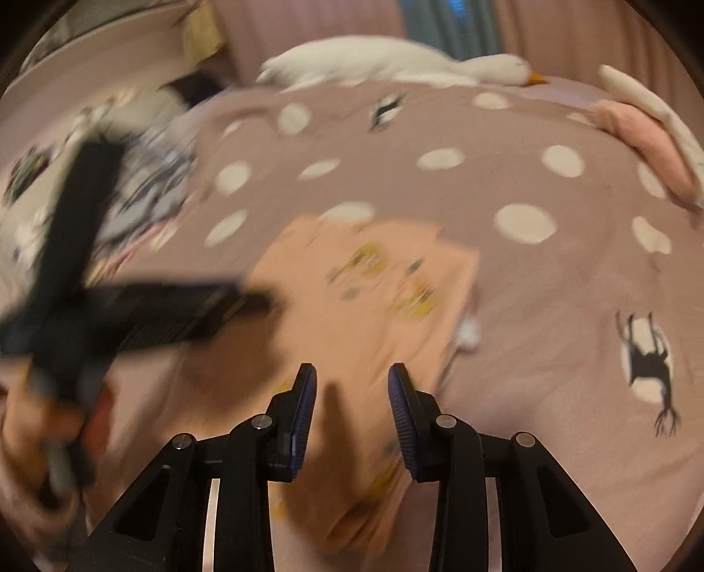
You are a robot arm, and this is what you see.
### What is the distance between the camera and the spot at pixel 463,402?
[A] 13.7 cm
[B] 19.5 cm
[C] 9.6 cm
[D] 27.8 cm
A

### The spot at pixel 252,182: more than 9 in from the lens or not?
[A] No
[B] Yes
B

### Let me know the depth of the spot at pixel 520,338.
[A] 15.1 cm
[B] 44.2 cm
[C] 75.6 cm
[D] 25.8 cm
A

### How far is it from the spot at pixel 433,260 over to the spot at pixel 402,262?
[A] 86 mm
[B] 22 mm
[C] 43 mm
B

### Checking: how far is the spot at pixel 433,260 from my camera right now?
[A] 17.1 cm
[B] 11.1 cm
A

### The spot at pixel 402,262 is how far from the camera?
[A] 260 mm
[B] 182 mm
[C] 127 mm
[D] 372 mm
B

